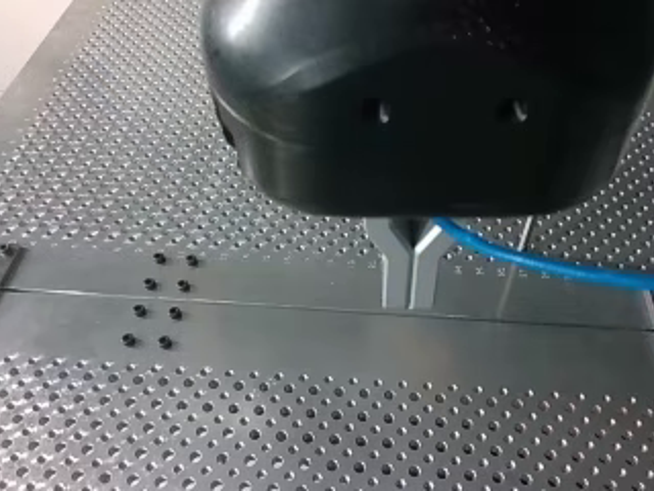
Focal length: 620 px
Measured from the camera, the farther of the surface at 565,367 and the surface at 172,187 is the surface at 172,187.
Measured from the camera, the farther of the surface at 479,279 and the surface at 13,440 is the surface at 479,279.
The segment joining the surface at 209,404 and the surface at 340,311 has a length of 13.3 cm.
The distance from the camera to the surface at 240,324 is 53.5 cm.
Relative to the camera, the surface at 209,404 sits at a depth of 48.7 cm.
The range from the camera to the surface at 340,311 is 54.1 cm.
